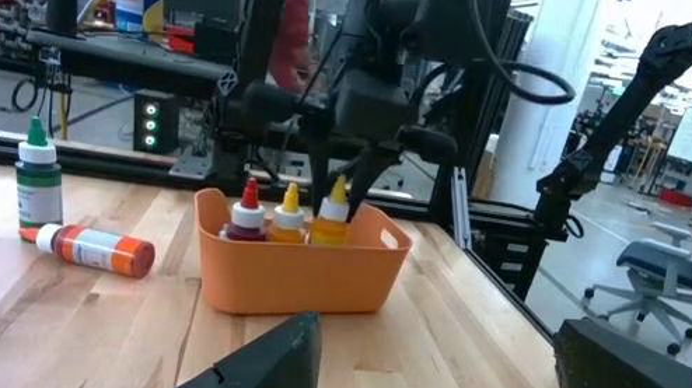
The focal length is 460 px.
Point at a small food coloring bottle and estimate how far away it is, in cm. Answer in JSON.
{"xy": [287, 229], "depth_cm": 44.3}
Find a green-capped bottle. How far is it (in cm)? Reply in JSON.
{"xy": [38, 170], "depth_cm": 44.4}
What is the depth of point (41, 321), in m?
0.363
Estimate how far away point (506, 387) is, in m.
0.423
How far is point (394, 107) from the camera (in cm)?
35.2
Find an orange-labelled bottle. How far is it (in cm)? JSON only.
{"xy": [115, 254], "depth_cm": 42.6}
